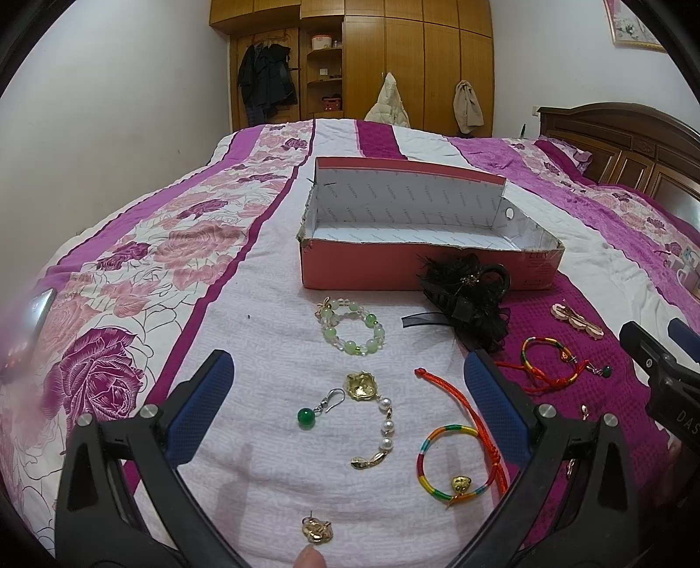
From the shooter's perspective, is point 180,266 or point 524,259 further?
point 180,266

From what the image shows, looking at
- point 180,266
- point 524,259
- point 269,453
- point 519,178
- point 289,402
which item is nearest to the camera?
point 269,453

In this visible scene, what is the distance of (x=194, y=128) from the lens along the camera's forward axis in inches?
76.61

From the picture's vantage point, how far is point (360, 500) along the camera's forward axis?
0.097 m

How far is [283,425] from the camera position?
0.130 metres

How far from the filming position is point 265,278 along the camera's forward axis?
0.245 m

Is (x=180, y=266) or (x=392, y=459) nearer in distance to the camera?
(x=392, y=459)

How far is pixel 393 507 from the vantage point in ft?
0.305

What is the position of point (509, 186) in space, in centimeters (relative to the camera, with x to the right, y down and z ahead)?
(46.7, -26.4, 63.4)

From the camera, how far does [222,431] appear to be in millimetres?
123

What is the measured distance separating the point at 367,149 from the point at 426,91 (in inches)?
71.79

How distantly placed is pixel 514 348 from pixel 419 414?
0.313ft

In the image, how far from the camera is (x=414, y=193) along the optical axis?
13.51 inches

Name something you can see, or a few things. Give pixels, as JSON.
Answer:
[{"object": "small gold charm", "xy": [584, 411]}]

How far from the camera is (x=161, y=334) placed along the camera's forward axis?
175mm

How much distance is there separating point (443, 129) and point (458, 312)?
2810mm

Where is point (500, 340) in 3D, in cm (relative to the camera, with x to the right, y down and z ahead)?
(10.5, 4.2, 15.7)

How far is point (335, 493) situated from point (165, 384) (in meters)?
0.127
